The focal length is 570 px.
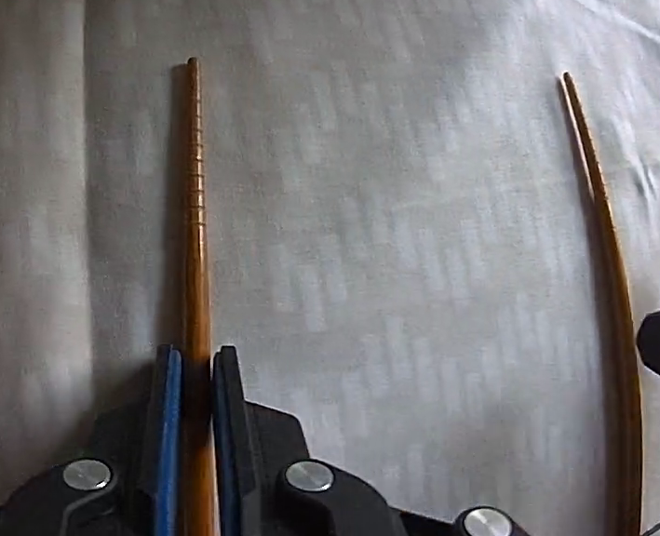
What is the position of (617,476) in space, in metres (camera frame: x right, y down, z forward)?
(0.101, 0.070, 0.168)

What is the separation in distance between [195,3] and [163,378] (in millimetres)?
98

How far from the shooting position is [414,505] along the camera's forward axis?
0.143 meters

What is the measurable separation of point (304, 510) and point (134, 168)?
89 mm

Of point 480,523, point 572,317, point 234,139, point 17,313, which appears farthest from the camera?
point 572,317

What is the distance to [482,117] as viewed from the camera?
6.42 inches

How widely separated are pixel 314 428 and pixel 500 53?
12.5cm

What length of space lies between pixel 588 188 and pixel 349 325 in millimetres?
96

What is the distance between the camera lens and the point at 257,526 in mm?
76

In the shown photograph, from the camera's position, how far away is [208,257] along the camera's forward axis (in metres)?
0.132

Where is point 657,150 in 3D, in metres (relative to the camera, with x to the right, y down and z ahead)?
(0.128, -0.041, 0.191)

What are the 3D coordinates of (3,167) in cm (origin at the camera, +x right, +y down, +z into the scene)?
(-7.6, -2.3, 11.8)

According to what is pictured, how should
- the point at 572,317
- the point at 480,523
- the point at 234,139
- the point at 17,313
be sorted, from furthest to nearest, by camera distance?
the point at 572,317 → the point at 234,139 → the point at 17,313 → the point at 480,523

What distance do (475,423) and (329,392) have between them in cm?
4.4

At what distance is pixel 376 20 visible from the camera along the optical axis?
156 mm

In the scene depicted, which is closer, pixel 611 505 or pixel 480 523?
pixel 480 523

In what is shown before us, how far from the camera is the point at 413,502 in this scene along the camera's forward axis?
14.3cm

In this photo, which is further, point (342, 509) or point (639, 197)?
point (639, 197)

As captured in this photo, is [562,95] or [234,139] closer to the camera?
[234,139]

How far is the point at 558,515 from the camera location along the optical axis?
0.158 meters

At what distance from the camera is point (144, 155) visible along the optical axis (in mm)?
130

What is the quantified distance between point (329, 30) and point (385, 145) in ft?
0.118

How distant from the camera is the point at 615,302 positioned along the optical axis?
0.567ft
